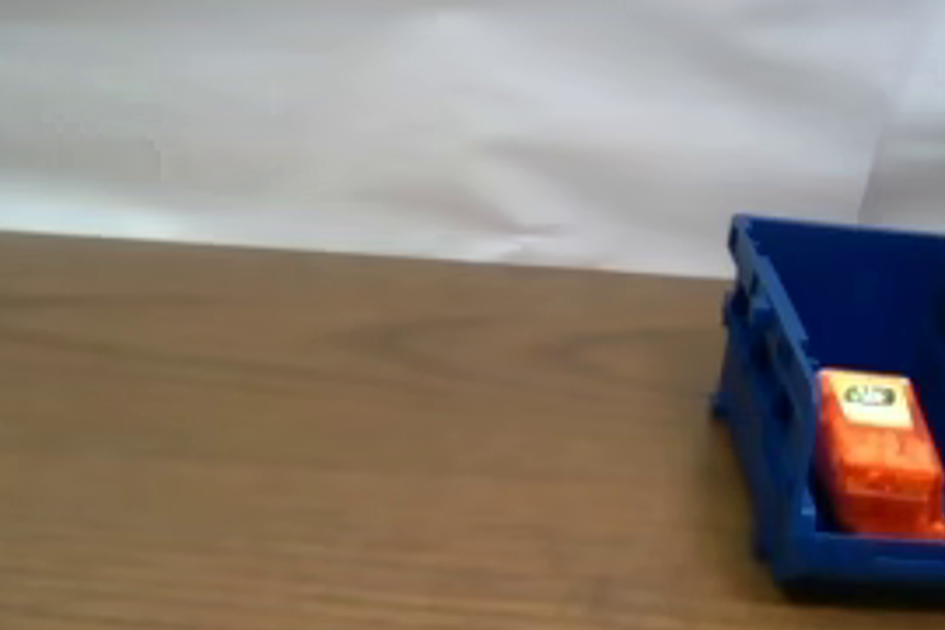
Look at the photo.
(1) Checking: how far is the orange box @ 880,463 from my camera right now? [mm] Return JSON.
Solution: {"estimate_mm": 393}
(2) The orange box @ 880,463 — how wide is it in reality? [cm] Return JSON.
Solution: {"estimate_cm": 4.0}
